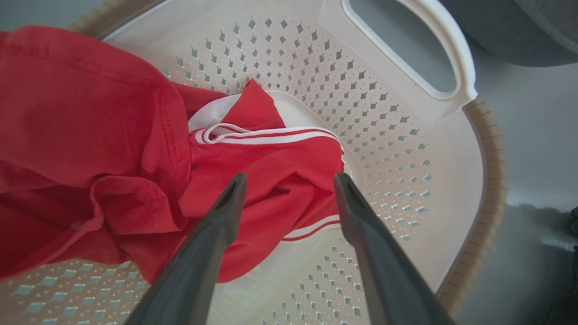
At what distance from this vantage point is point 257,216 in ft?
0.613

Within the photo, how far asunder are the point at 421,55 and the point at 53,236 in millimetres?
483

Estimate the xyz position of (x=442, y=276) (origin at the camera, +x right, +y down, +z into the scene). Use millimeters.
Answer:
(87, 60, 124)

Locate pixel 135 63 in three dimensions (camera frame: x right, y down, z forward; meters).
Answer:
(-0.095, -0.067, 0.129)

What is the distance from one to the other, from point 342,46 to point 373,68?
32 mm

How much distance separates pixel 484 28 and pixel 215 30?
327 millimetres

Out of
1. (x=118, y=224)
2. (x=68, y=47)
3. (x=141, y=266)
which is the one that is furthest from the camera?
(x=141, y=266)

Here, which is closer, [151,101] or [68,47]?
[68,47]

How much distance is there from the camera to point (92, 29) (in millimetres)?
114

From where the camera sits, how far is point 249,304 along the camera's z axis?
0.225 metres

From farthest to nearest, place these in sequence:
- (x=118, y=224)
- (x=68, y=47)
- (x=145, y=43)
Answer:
(x=118, y=224)
(x=145, y=43)
(x=68, y=47)

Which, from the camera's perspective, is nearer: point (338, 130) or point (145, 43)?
point (145, 43)

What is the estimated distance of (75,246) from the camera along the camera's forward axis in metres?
0.146

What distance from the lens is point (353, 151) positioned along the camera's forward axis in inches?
10.07

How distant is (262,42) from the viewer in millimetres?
204

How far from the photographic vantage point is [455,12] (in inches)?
10.85

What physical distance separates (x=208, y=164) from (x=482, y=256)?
0.676 ft

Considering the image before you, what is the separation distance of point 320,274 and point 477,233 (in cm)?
13.6

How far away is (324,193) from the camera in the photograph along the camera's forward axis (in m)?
0.210

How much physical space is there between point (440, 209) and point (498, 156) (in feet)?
0.162

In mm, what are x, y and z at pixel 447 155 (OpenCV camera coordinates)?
(121, -14, 168)

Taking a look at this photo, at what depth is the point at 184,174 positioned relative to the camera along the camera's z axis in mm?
183
